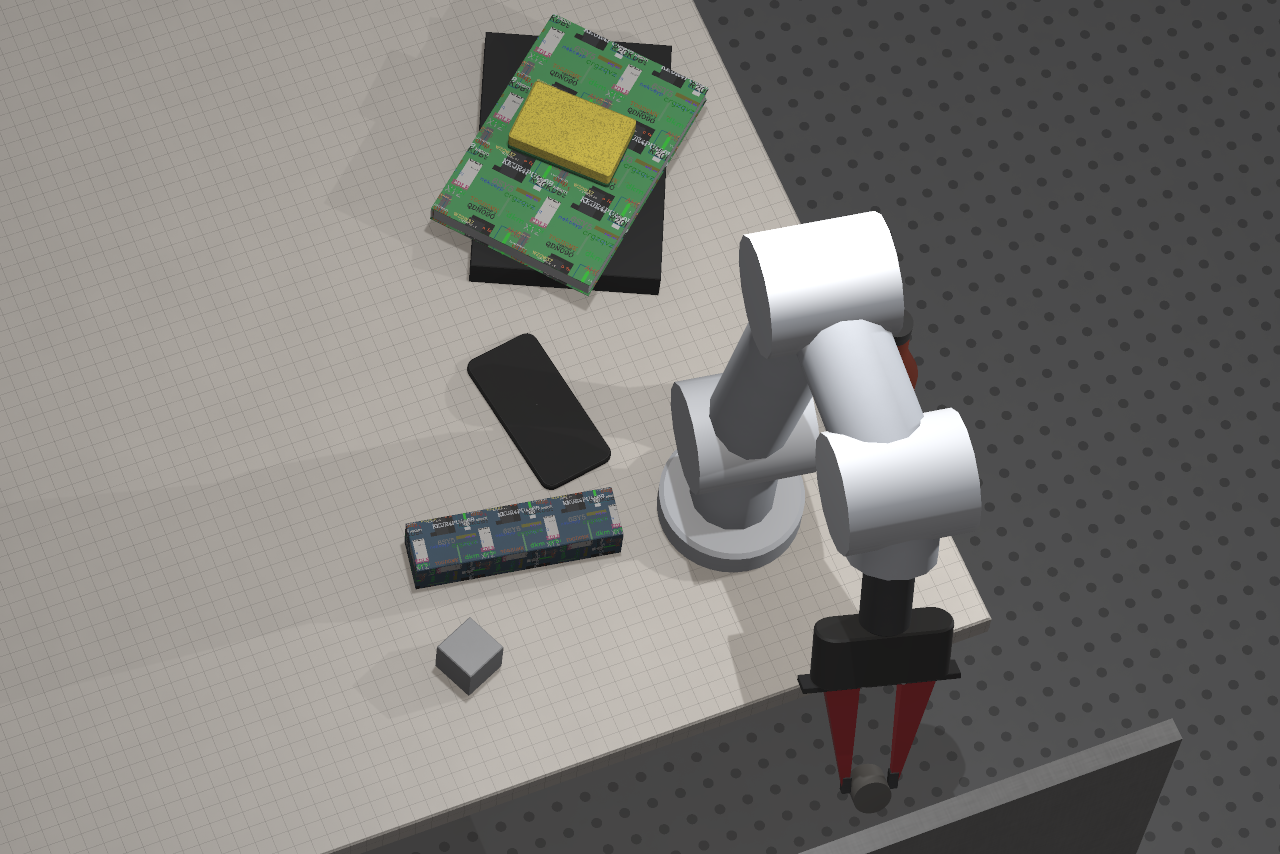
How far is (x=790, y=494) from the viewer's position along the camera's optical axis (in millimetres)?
4804

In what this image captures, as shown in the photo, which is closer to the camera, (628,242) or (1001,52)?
(628,242)

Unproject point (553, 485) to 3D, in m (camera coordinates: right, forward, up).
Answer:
(-0.079, 4.822, -0.053)

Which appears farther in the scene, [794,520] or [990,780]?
[990,780]

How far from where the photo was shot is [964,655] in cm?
556.8

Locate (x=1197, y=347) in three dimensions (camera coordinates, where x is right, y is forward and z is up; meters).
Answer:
(0.604, 5.756, 0.086)

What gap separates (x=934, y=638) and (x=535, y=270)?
713 millimetres

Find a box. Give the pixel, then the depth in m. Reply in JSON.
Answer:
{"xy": [513, 537], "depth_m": 4.760}

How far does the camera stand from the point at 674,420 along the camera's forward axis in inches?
185.56

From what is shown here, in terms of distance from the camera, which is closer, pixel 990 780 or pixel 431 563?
pixel 431 563

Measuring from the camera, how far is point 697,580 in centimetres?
479.7

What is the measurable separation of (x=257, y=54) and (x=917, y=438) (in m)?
1.037

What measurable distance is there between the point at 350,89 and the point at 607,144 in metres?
0.268

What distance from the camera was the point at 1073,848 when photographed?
456.9 cm

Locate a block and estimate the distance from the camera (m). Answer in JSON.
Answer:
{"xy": [469, 656], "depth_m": 4.701}

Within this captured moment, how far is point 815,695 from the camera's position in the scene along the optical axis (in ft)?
18.158

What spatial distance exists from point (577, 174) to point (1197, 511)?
104.6cm

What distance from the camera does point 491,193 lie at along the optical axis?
4.904m

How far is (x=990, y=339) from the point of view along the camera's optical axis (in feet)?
18.838
